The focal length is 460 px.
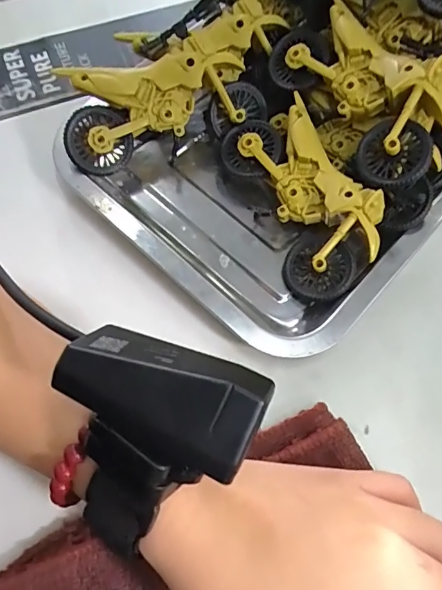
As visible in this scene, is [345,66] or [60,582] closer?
[60,582]

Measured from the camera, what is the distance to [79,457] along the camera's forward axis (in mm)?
169

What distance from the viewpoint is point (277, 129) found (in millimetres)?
285

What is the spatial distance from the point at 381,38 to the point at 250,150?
0.104 m

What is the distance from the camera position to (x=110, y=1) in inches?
15.11

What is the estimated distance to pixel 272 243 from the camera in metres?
0.277

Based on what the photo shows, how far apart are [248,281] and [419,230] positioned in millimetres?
102

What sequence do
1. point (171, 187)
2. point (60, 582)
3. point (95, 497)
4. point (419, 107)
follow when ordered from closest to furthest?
point (95, 497) → point (60, 582) → point (419, 107) → point (171, 187)

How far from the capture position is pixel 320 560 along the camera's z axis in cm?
15.4

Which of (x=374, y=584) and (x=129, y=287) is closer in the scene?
(x=374, y=584)

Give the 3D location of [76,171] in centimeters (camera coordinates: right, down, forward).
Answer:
(-8.3, -7.1, 26.4)

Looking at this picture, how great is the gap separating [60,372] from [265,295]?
0.133m

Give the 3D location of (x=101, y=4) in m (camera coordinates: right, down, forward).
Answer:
(-0.099, -0.242, 0.382)

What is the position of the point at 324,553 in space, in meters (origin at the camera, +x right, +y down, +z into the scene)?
(0.035, 0.088, 0.156)

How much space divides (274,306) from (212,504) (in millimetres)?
116

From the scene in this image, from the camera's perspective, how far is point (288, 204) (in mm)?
257

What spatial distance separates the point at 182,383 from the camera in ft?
0.480

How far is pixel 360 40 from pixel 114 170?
0.517 feet

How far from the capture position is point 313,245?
260 mm

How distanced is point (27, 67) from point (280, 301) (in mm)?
231

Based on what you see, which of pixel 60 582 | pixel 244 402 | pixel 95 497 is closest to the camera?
pixel 244 402

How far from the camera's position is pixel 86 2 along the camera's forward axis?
37.9 centimetres

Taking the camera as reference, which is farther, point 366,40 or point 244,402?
point 366,40
